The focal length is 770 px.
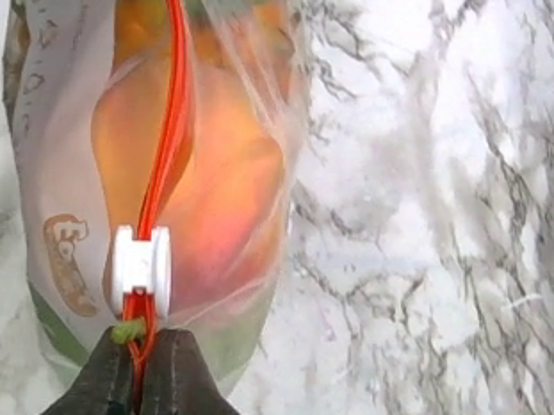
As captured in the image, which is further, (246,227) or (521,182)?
(521,182)

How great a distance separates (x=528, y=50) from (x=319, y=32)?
0.409 feet

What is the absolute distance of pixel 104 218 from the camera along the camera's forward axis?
0.526 ft

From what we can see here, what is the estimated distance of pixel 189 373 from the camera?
0.372 ft

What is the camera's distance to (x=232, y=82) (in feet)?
0.579

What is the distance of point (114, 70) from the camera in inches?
6.66

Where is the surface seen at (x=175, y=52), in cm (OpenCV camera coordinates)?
(-2.2, -3.3, 16.4)

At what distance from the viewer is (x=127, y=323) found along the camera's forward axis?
0.138 meters

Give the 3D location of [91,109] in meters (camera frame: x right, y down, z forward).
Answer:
(-0.041, -0.022, 0.169)

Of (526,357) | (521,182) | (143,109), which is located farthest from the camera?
(521,182)

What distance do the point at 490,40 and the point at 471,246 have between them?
0.416ft

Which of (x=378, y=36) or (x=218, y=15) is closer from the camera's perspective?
(x=218, y=15)

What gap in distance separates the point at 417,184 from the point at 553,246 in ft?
0.267

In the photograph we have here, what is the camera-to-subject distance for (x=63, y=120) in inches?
6.79

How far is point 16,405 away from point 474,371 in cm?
23.2

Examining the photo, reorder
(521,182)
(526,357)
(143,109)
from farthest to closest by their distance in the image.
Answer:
(521,182) → (526,357) → (143,109)

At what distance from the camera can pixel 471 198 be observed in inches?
17.23

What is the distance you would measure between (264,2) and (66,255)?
8.2 cm

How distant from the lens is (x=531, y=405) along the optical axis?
410mm

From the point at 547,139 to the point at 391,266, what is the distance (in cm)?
12.3

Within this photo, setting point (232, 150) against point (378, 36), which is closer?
point (232, 150)

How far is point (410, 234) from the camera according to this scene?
1.390 feet

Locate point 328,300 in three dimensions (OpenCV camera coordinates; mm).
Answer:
(25, 48, 403)
